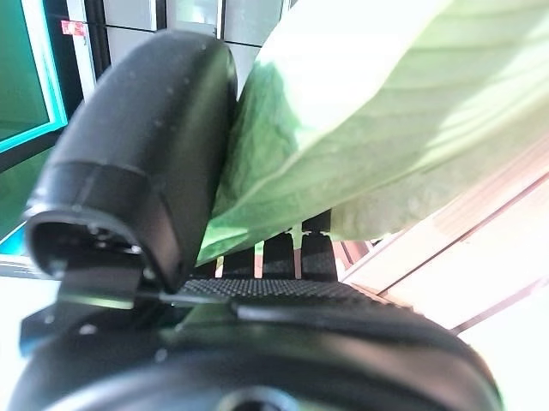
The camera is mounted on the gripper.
(1) What's the depth of the point at x=116, y=256 in this frame? Reply in plain English.
Solution: The z-distance from the camera to the point at x=116, y=256 is 0.05m.
